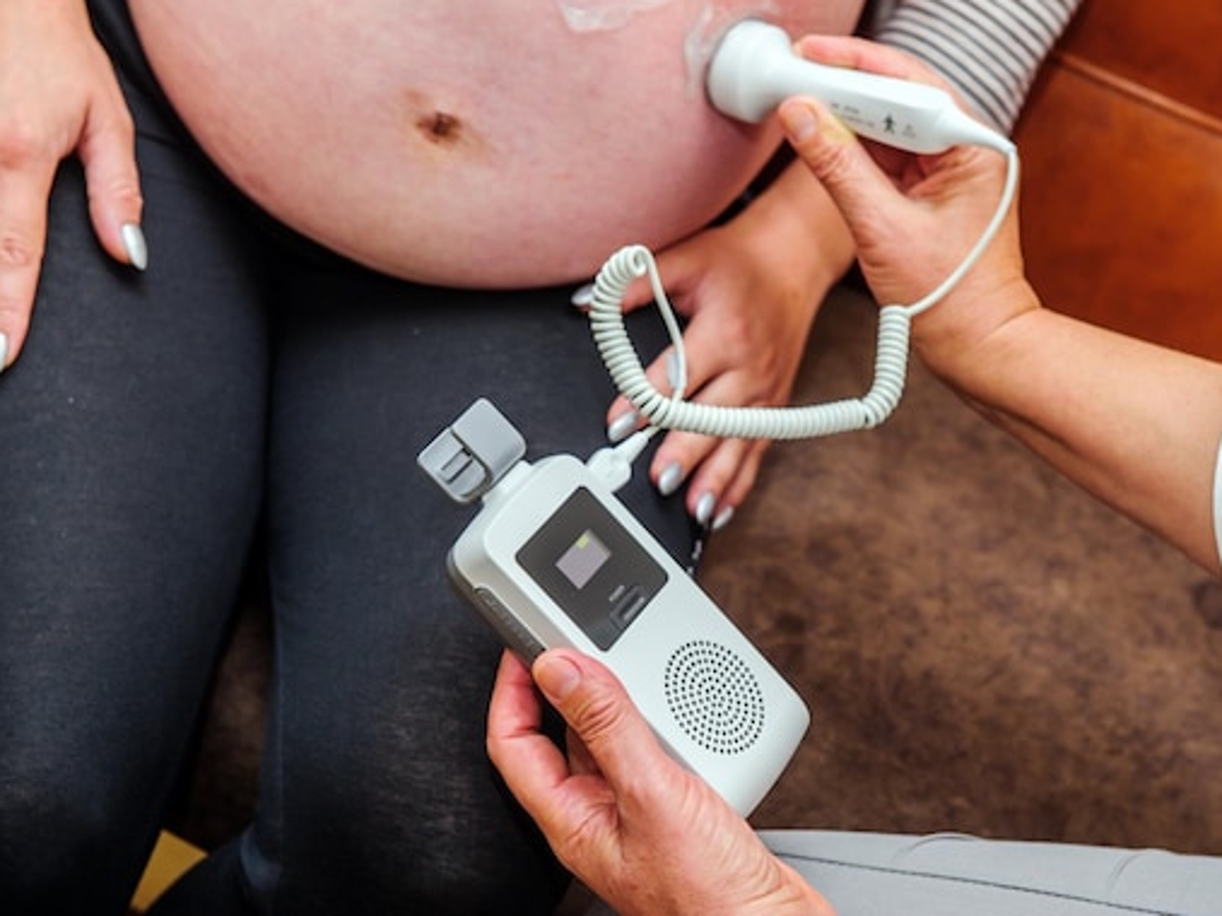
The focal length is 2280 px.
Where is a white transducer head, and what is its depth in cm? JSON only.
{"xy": [842, 90], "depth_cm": 88.6}
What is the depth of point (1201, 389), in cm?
91.4
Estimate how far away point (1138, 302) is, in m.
1.138
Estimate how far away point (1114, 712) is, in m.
1.051
